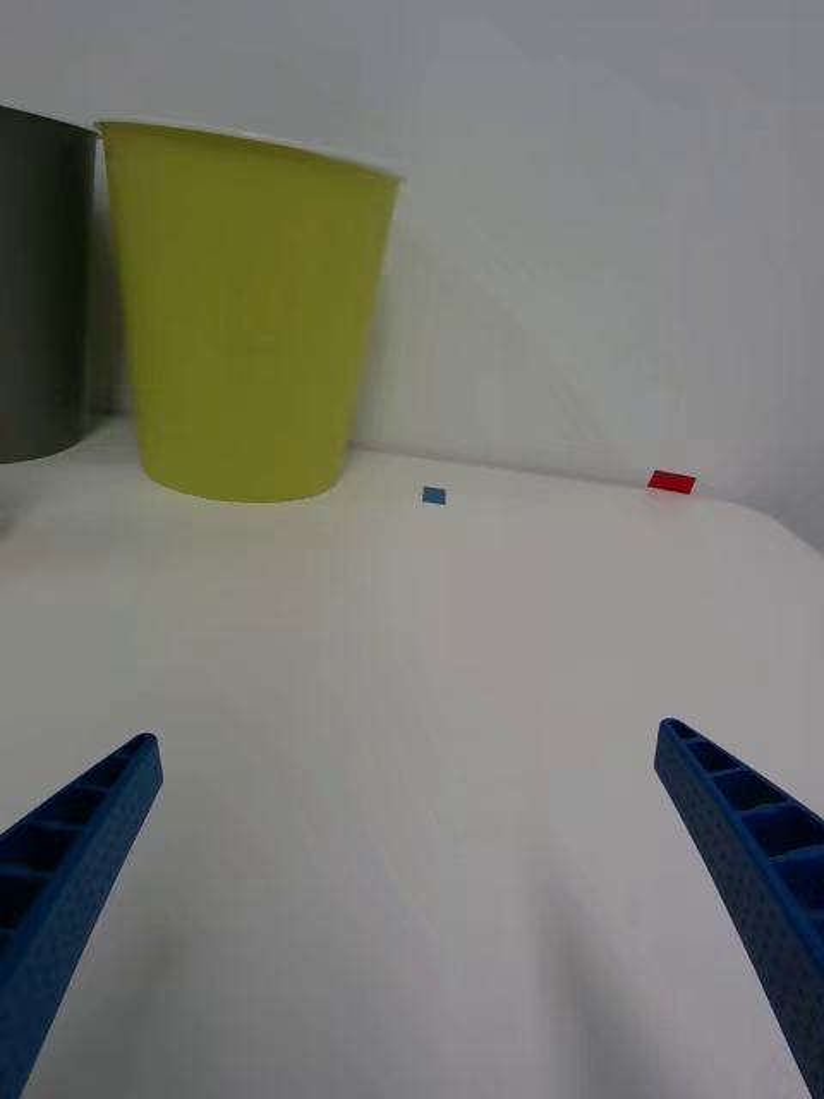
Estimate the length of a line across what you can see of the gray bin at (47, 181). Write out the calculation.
Physical size ≈ 22.5 cm
Edge pixels: (48, 119), (48, 454)
Size in the image = 454 - 119 = 335 px
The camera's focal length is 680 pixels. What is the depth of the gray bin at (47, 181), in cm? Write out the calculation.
Depth = focal length * physical size / size in the image = 680 * 22.5 / 335 = 45.7 cm
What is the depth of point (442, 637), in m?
0.361
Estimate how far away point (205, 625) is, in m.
0.339
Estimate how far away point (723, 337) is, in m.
0.608
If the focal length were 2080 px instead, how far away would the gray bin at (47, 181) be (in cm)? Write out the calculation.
Depth = focal length * physical size / size in the image = 2080 * 22.5 / 335 = 139.7 cm
